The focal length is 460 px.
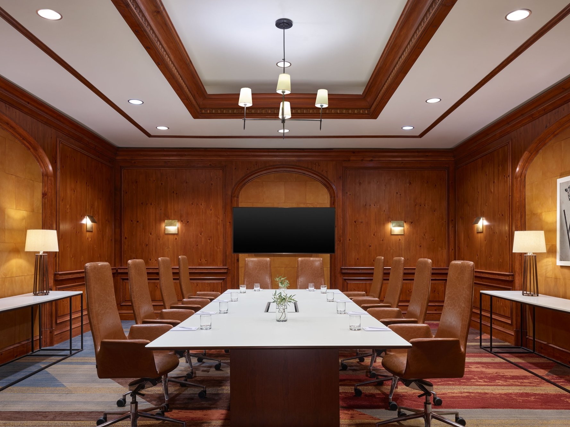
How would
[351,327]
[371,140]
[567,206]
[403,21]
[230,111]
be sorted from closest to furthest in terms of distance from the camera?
1. [351,327]
2. [403,21]
3. [567,206]
4. [230,111]
5. [371,140]

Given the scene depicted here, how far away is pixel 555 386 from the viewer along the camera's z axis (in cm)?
428

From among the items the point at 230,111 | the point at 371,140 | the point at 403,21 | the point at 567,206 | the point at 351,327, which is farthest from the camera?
the point at 371,140

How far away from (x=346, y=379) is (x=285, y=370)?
68.1 inches

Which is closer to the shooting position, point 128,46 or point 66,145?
point 128,46

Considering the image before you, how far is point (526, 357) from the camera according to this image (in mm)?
5388

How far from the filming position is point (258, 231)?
8.68 m

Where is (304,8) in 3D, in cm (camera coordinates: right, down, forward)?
(16, -170, 378)

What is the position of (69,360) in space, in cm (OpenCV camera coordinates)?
(-246, 169, 520)

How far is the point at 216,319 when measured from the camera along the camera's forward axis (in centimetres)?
334

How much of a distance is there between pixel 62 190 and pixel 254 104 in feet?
9.58

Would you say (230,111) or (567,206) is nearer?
(567,206)

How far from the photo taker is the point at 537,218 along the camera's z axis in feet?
18.4

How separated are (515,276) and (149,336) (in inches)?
188

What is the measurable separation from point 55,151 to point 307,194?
17.7 ft

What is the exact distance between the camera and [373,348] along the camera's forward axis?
2.37m

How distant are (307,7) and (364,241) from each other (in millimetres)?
5210

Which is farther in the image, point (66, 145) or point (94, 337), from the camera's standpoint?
point (66, 145)

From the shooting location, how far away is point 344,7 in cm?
376

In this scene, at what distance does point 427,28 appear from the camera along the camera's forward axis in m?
3.62

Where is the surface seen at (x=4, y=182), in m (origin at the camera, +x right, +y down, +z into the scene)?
(-3.16, -0.35, 5.11)

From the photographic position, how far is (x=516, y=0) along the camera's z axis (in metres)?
3.19

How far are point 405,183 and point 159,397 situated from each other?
592 centimetres
